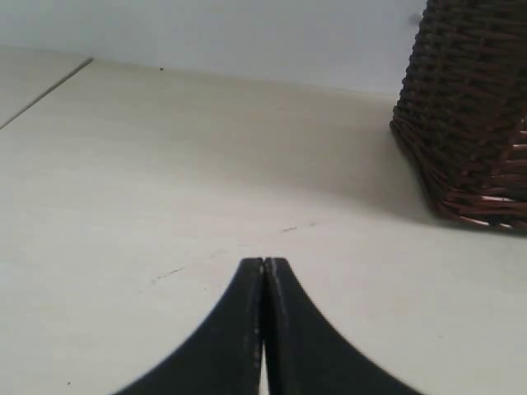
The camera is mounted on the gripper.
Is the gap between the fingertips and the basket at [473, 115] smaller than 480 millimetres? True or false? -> True.
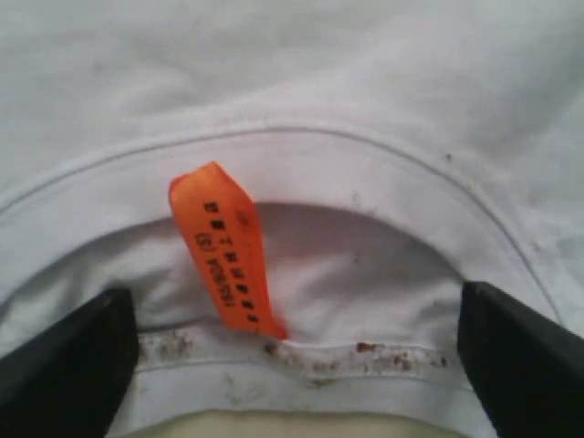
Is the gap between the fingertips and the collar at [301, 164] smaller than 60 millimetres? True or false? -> True.
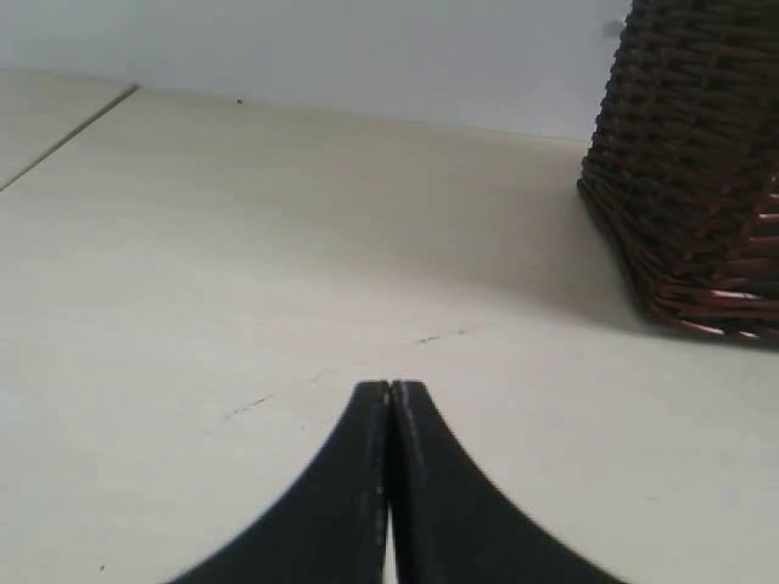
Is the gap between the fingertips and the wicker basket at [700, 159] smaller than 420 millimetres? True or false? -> True.
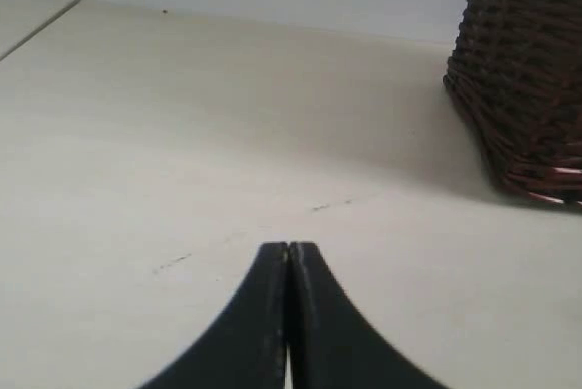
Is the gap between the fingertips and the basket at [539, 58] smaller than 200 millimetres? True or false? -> False.
